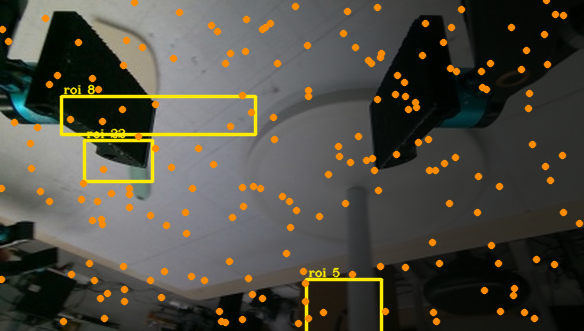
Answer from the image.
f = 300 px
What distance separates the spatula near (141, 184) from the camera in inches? Somewhere near 13.1 in.
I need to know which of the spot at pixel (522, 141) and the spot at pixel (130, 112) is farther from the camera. The spot at pixel (522, 141) is further away.
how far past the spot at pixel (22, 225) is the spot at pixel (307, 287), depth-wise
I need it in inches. Roughly 59.0 in farther from the camera.
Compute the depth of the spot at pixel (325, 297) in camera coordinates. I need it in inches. Around 67.8 in.
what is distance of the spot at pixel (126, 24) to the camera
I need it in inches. Looks like 7.5 in.
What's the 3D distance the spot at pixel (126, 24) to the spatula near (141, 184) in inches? Just about 7.5 in.
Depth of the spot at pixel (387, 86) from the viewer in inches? Somewhere near 3.5 in.
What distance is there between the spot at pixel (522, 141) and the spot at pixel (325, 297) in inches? ~66.4 in
